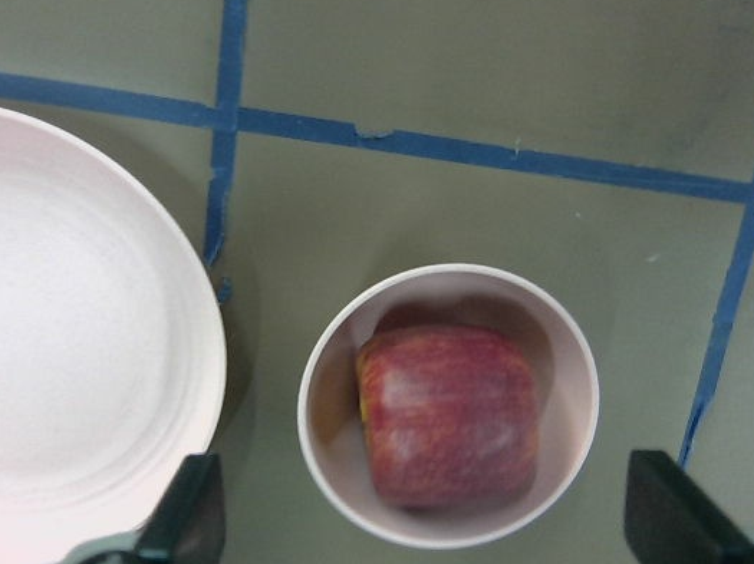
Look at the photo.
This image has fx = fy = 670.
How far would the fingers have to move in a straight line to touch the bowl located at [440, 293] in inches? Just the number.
5.2
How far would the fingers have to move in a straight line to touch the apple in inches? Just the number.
3.4
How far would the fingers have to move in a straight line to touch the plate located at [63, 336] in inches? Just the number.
7.6
